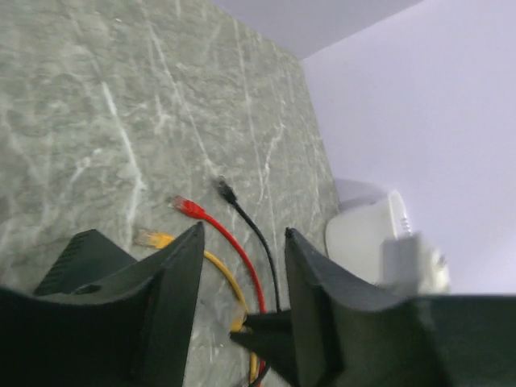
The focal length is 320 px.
### Determine whether the red plug located at x=189, y=207 is positioned to the right of the gripper in the frame.
No.

### How much left-right adjustment before the fingers are lined up with the black plug located at x=224, y=189?
Centering the tool tip on the black plug located at x=224, y=189 calls for a sideways translation of 1.5 in to the left.

### How far does the arm still need to advance before the fingertips are even with the black plug located at x=224, y=189?
The approach depth from the fingertips to the black plug located at x=224, y=189 is about 7.0 in.

